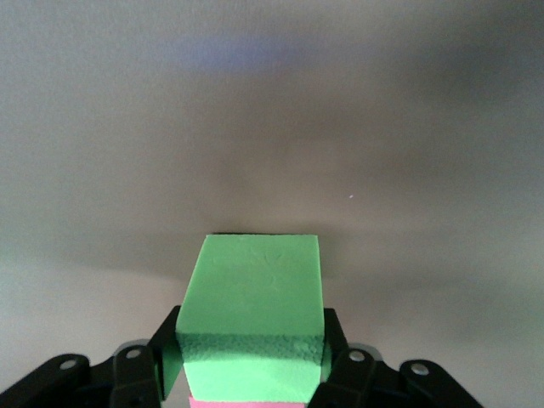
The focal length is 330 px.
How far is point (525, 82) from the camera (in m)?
0.12
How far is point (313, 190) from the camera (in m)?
0.15
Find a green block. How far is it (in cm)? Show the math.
Position in the image: (250, 327)
Endpoints: (178, 318), (323, 318)
Size in pixels = 323 − 178 = 145 px
Real size ≈ 5.9 cm
Distance from the camera = focal length × real size / size in pixels = 330 × 5.9 / 145 = 13.4 cm
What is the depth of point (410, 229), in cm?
16.1
